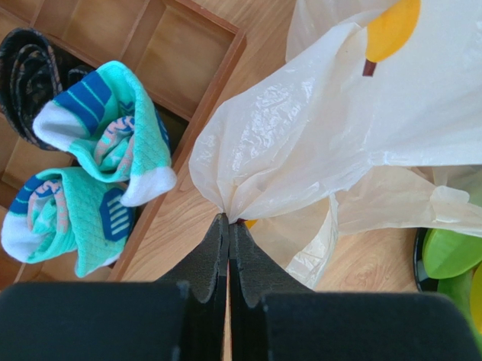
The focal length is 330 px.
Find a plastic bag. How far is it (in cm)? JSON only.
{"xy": [415, 90], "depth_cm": 14.9}
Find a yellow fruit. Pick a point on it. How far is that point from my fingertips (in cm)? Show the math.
Where the fingertips would meet: at (229, 221), depth ≈ 14.9 cm
Yellow fruit: at (390, 29), depth ≈ 14.6 cm
Ahead = object depth − fingertip depth = 14.6 − 14.9 = -0.3 cm
Right of the fingertips ≈ 7.2 cm
Down from the fingertips ≈ -8.6 cm
Straight-line distance = √(ahead² + right² + down²) = √((-0.3)² + 7.2² + (-8.6)²) = 11.2 cm
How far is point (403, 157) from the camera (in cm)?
15.3
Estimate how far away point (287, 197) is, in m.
0.147
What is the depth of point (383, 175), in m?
0.221
